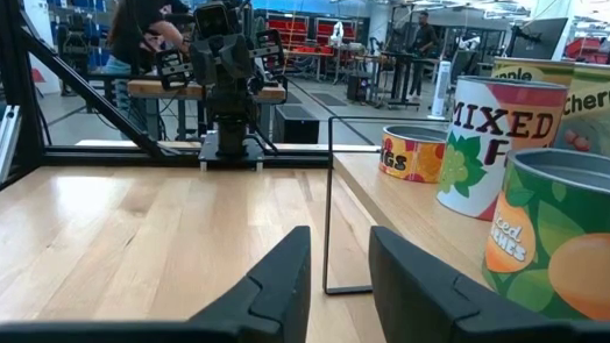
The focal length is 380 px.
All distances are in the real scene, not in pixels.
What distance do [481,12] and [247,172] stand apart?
5.299 metres

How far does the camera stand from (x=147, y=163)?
727mm

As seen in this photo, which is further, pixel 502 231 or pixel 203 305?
pixel 203 305

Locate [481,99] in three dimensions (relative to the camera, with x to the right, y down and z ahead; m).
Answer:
(0.105, -0.043, 0.223)

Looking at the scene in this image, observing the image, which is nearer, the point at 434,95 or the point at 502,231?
the point at 502,231

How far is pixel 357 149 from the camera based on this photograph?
383 mm

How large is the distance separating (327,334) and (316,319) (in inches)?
0.88

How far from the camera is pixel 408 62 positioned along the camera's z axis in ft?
17.955

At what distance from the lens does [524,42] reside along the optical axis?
3703mm

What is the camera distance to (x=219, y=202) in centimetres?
58.8

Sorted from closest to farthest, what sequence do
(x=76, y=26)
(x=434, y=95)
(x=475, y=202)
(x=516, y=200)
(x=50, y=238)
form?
(x=516, y=200) < (x=475, y=202) < (x=50, y=238) < (x=76, y=26) < (x=434, y=95)

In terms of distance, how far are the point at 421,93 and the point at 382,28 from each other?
3.792 ft

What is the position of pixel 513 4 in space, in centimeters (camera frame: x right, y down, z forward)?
(266.0, -213.1, 479.6)

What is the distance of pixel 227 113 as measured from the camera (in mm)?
716

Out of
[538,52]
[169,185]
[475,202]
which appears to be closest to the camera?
[475,202]

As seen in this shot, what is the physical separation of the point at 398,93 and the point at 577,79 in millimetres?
5712

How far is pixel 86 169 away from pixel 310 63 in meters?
5.239

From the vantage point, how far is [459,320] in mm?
57

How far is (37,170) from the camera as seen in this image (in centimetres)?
67.3

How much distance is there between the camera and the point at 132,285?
38.2 centimetres

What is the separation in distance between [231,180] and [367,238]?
0.287 metres

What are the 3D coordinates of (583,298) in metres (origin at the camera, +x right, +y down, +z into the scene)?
(0.105, 0.048, 0.137)

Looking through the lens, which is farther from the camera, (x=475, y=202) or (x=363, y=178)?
(x=363, y=178)
